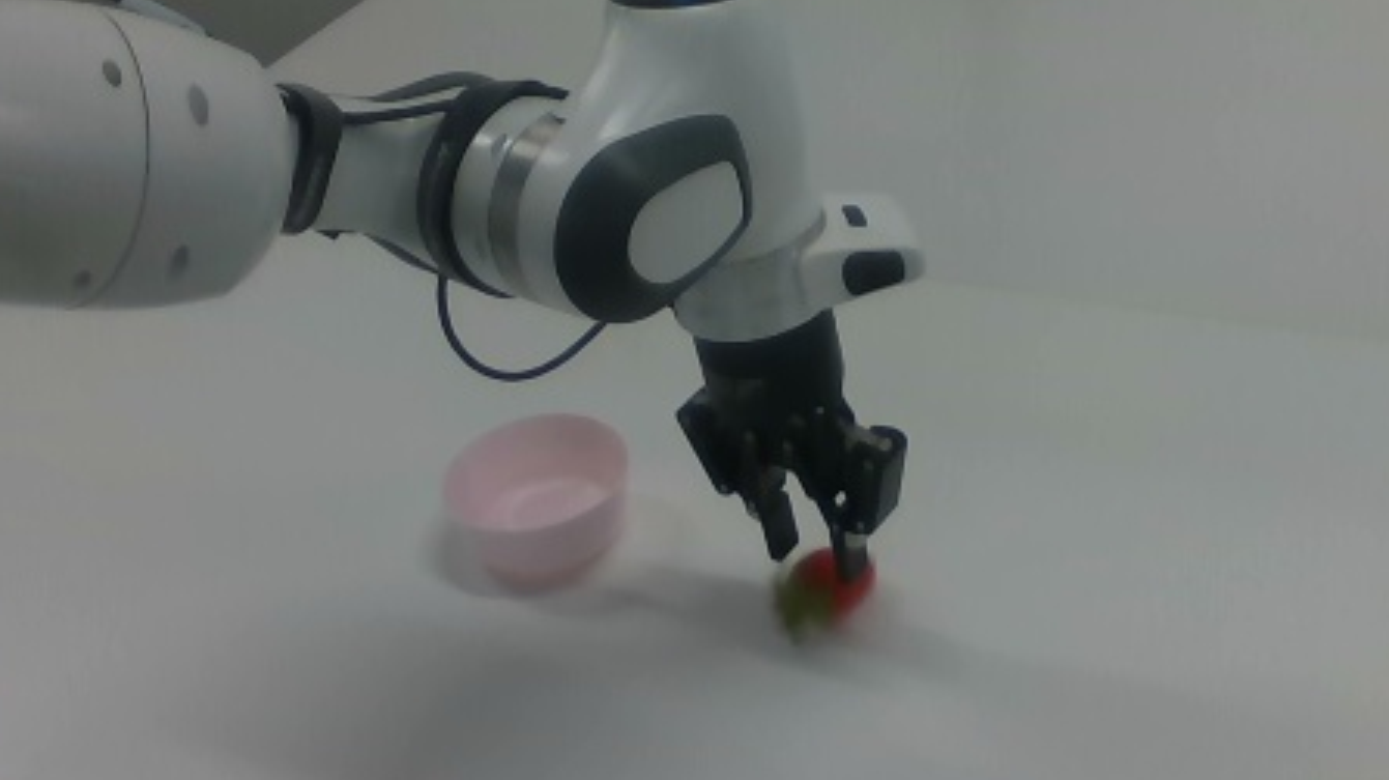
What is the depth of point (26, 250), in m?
0.63
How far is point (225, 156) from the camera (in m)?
0.67
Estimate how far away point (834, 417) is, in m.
0.98
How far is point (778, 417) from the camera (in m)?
0.97
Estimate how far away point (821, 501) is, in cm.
100.8
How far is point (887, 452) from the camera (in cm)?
97.6
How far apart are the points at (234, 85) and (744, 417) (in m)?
0.38
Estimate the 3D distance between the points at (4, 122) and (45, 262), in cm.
5.2
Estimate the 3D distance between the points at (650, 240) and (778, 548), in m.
0.30
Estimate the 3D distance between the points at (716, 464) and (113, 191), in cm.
47.9
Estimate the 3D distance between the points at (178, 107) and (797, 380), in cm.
39.5
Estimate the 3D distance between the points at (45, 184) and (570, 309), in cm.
27.8
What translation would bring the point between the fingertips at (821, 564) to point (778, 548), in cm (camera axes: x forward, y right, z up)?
0.4, -2.4, 0.8
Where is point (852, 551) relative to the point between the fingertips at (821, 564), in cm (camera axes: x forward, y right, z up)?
-3.5, 1.5, 1.1
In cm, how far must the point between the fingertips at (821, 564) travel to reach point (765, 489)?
5.4
